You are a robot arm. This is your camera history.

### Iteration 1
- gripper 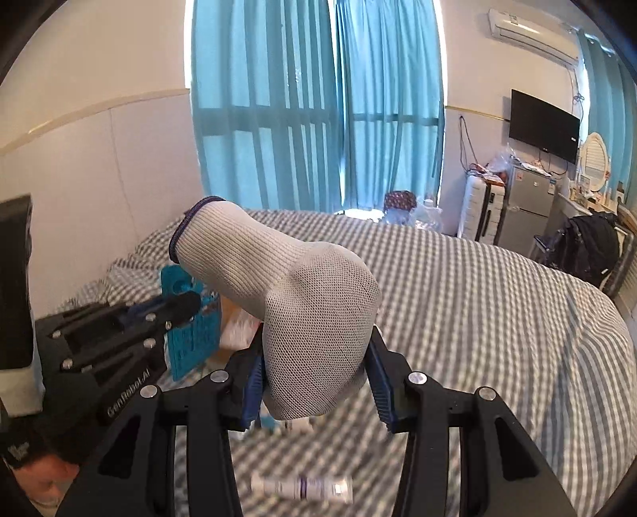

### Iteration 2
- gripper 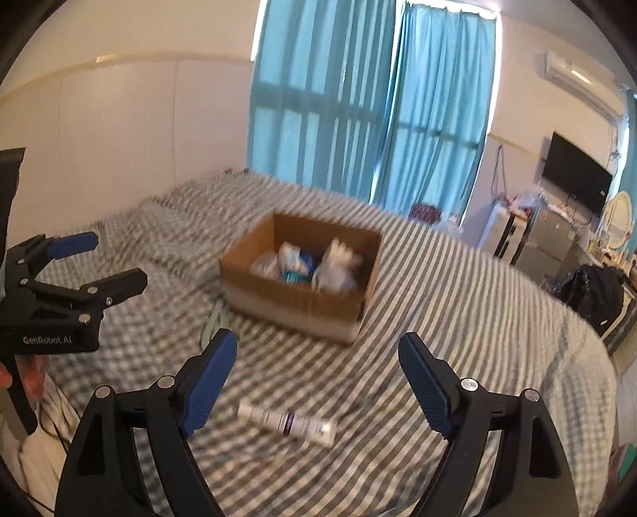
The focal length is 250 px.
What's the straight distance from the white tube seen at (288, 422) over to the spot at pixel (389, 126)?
237.5 cm
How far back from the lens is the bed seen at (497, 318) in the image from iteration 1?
34.4 cm
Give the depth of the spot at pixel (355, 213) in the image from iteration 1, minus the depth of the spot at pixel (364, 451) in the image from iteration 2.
217.0 cm
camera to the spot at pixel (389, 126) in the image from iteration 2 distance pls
195.1 cm
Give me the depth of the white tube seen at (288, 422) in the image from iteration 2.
23.7 cm
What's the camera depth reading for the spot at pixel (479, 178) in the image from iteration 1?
139.1 cm
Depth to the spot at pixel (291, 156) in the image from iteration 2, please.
122.3 cm
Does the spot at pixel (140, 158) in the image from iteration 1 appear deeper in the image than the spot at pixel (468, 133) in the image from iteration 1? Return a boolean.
False
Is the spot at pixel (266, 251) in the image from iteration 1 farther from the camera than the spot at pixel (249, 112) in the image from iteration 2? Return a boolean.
False
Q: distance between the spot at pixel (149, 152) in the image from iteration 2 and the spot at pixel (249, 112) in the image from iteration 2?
44.4 cm
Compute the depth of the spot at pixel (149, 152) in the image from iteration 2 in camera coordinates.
57.2 cm
